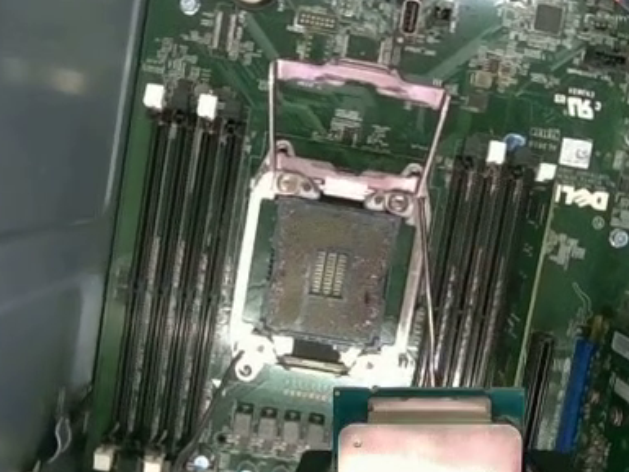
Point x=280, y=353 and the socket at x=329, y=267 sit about 4.3 centimetres from each other.
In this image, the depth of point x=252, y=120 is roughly 27.3 centimetres.
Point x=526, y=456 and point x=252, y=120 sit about 17.8 centimetres from each other.
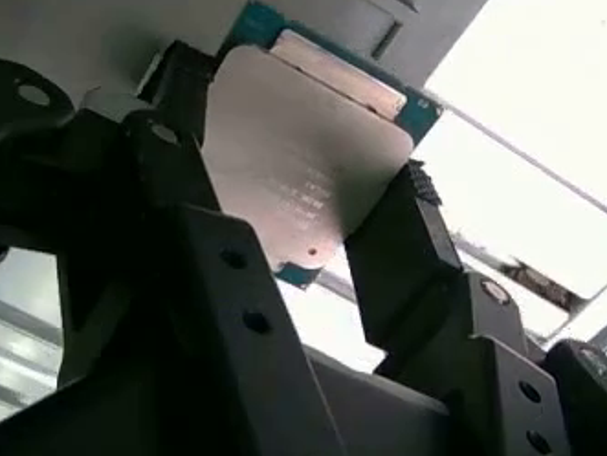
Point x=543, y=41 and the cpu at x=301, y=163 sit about 11.4 centimetres from each other.
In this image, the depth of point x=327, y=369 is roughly 9.1 centimetres.
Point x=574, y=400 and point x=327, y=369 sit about 4.4 centimetres from each other.
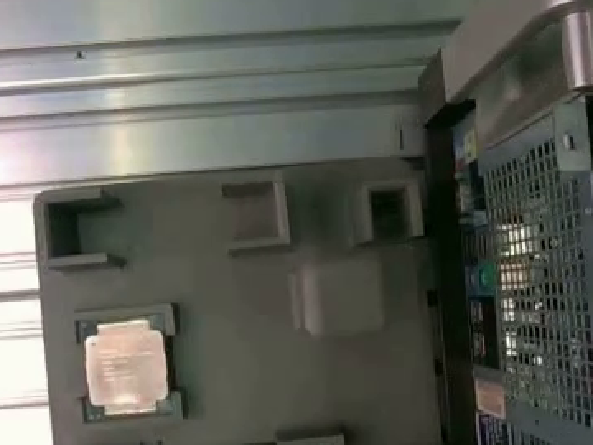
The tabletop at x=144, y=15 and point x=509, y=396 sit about 28.9 centimetres from each other.
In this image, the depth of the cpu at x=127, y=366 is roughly 34.0 centimetres.
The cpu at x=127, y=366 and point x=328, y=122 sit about 17.8 centimetres from each other.
